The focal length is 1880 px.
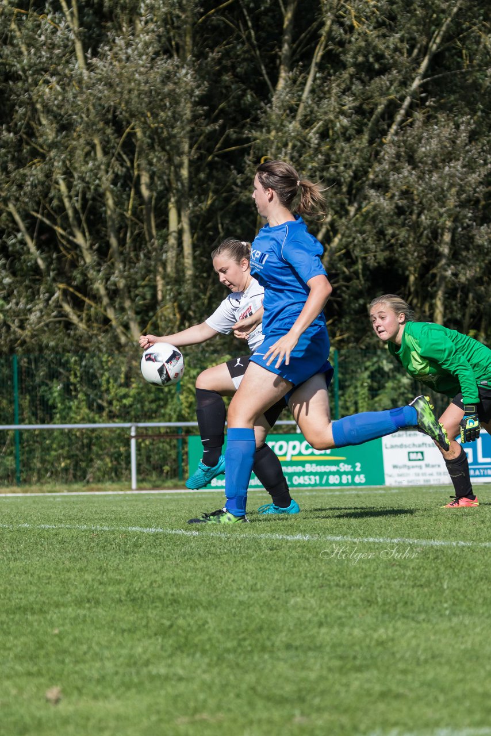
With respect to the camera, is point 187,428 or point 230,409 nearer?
point 230,409

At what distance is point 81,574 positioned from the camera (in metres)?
8.40

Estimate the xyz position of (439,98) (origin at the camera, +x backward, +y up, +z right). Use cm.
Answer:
(-4006, 576, 414)

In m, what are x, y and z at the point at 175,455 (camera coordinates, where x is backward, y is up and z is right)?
(-34.50, -1.60, -1.28)

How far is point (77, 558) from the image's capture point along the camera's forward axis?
938 cm

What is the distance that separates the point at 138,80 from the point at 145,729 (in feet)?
100

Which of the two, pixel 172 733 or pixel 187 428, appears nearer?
pixel 172 733

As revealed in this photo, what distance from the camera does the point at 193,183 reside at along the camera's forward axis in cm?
3984

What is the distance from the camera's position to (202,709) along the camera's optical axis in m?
4.69

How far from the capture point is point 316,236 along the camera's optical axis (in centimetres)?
3841

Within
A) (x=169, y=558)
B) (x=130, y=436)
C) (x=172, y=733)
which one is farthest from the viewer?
(x=130, y=436)

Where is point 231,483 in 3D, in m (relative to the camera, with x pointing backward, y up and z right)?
(-11.67, -0.72, -0.09)

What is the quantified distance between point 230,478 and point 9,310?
26121 mm

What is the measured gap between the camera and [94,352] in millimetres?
36281

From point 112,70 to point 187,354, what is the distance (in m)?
5.50

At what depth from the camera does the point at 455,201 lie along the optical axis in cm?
3703

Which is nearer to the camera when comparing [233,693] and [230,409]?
[233,693]

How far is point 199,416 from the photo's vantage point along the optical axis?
45.5 ft

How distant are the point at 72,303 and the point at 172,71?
7.51 meters

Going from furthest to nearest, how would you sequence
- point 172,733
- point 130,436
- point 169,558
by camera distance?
point 130,436, point 169,558, point 172,733

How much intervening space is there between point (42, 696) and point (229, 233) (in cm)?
3622

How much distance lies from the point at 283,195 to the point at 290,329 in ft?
3.33

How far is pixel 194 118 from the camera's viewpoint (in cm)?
3828
